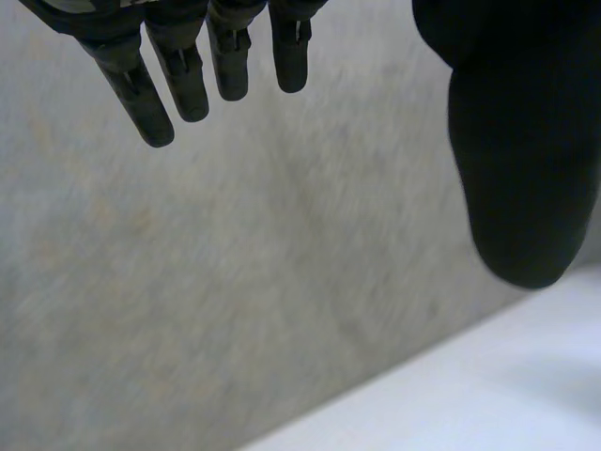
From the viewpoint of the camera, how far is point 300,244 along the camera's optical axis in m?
0.667

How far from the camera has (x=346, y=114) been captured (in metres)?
0.713

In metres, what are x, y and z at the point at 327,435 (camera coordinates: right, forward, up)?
(0.038, 0.540, -0.305)

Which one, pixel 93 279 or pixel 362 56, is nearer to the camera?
pixel 93 279

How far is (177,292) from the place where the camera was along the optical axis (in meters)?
0.601

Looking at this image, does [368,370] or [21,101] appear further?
[368,370]

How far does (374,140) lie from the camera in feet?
2.383

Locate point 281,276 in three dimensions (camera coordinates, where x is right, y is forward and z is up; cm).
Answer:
(-3.6, 65.2, -8.5)

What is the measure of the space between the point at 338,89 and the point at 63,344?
0.638 m

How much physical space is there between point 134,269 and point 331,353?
368 mm

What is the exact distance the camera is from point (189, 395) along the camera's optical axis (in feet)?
1.947

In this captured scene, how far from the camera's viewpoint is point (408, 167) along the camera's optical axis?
0.743 metres

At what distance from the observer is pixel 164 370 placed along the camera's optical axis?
58.6cm

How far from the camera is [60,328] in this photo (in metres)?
0.550

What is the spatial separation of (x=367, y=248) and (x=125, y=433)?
506 millimetres

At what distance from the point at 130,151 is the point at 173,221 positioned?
0.131m

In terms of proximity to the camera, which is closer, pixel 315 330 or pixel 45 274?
pixel 45 274

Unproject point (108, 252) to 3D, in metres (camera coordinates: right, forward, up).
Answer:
(-0.303, 0.576, -0.037)

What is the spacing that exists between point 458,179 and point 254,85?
0.458 m

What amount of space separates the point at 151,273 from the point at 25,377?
224mm

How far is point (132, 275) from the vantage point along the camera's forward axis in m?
0.584
